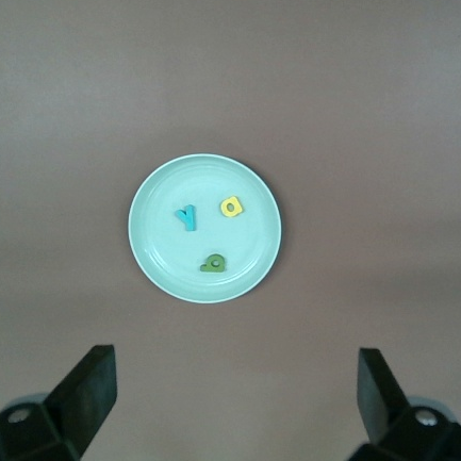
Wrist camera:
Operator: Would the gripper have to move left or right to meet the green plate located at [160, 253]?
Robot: From what I can see, left.
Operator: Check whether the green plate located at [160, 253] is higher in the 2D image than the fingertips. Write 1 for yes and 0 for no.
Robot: 1.
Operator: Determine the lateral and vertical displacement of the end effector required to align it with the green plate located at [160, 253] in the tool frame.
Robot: Shift 13.1 centimeters left and 4.9 centimeters down.
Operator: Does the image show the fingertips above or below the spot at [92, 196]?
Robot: In the image, the fingertips are below the spot at [92, 196].
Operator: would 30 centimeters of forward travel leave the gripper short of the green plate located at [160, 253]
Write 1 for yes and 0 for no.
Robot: 1
